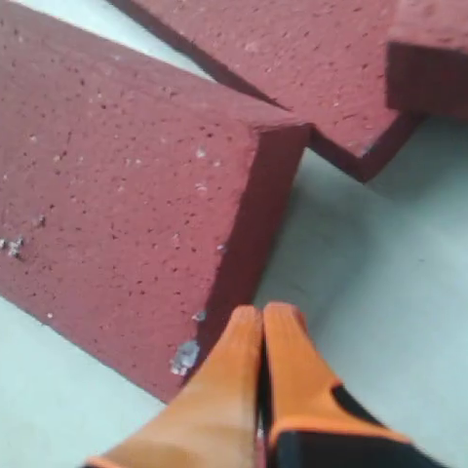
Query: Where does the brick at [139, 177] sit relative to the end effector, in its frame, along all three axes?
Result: left: 45 millimetres, up: 23 millimetres, forward: 68 millimetres
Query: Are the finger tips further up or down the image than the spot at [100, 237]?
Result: down
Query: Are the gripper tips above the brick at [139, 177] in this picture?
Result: no
